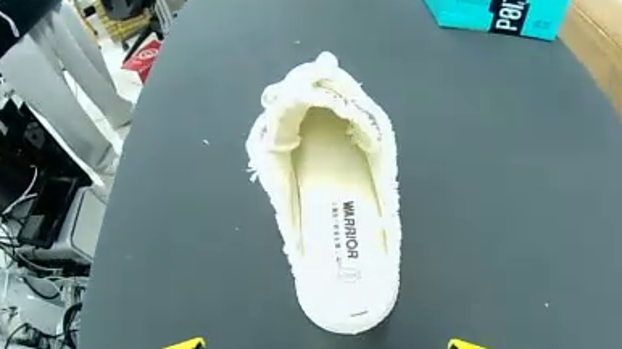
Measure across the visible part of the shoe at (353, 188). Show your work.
Actual size ≈ 8.8 cm
Edges: (274, 218), (397, 172)
Apparent size = √((397 - 274)² + (218 - 172)²) = 131 px
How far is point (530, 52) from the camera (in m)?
0.412
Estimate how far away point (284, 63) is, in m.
0.409
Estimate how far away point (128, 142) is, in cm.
36.9
